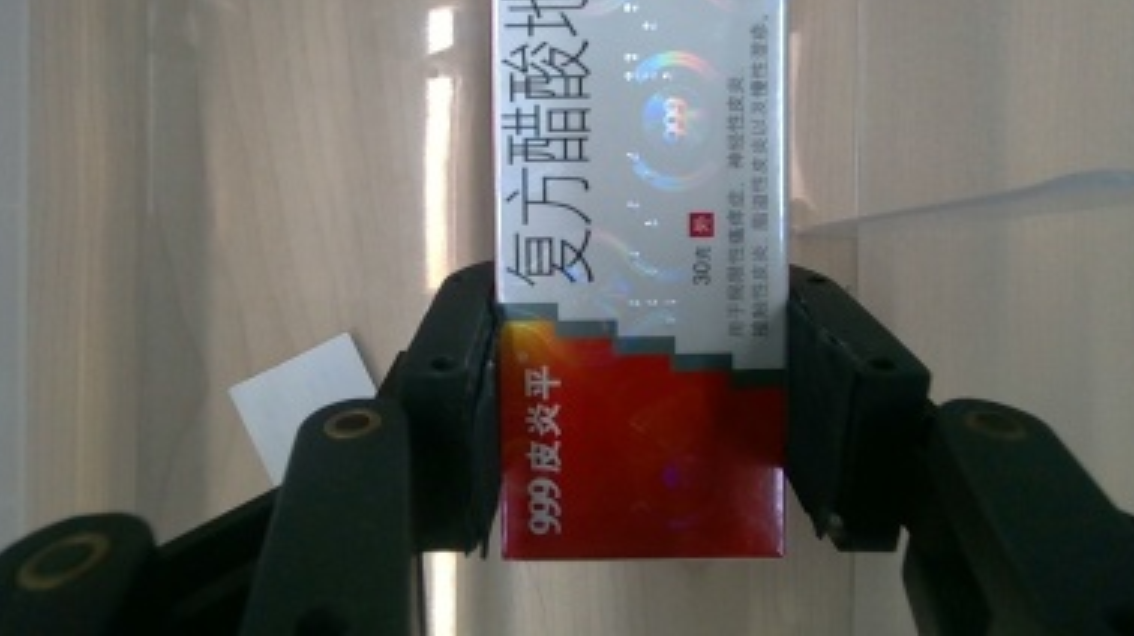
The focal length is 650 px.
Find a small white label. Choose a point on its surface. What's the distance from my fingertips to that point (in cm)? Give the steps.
Where the fingertips would meet: pixel (623, 319), depth ≈ 11.4 cm
Small white label: pixel (322, 376), depth ≈ 15.9 cm
Ahead = object depth - fingertip depth = 15.9 - 11.4 = 4.5 cm
Right of the fingertips ≈ -6.9 cm
Down from the fingertips ≈ 1.7 cm
Total distance = √(ahead² + right² + down²) = √(4.5² + (-6.9)² + 1.7²) = 8.4 cm
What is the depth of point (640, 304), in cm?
8.8
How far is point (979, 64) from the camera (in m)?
0.157
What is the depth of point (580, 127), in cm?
8.8
